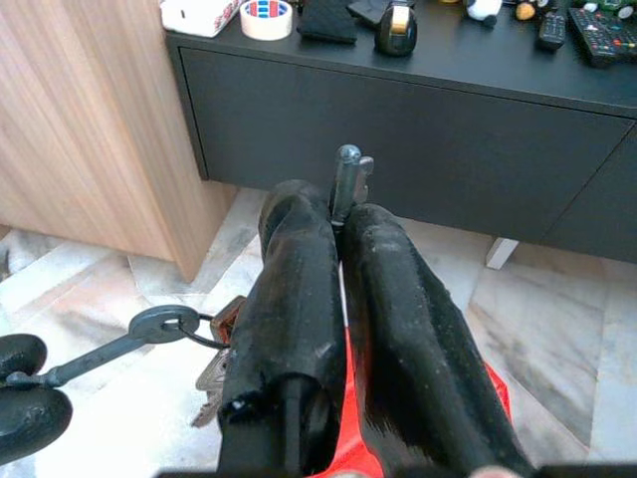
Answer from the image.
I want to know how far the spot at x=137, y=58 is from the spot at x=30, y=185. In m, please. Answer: 0.412 meters
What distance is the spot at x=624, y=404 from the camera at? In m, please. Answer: 0.825 meters
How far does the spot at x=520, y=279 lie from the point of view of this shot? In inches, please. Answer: 40.2 inches
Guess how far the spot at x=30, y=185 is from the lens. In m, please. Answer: 0.818 meters
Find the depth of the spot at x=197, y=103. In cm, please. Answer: 74.7 centimeters
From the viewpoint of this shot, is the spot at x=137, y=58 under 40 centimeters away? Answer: no
